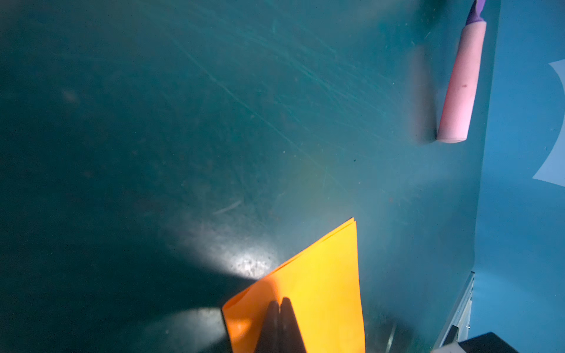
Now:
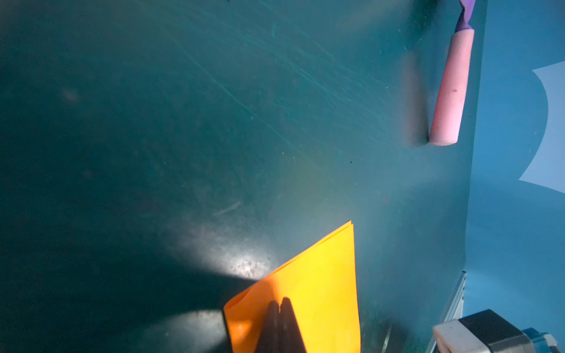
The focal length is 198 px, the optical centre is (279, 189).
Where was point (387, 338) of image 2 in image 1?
[390, 338]
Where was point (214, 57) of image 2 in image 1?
[213, 55]
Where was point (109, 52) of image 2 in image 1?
[108, 52]
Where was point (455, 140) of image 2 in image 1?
[464, 137]
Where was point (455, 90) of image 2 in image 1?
[465, 85]
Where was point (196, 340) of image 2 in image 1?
[195, 338]
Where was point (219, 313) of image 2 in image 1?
[218, 312]
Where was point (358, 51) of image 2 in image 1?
[362, 46]
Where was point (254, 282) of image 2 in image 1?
[254, 282]
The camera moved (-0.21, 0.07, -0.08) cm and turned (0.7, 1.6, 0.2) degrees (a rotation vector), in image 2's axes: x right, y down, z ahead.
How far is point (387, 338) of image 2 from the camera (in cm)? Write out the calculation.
Match in image 1: (390, 338)
Lens distortion: small, but non-square pixels can throw off triangulation
Estimated depth ≈ 20.2 cm
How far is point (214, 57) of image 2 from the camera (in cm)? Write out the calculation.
Match in image 1: (213, 55)
Lens distortion: small, but non-square pixels can throw off triangulation
Estimated depth ≈ 7.0 cm
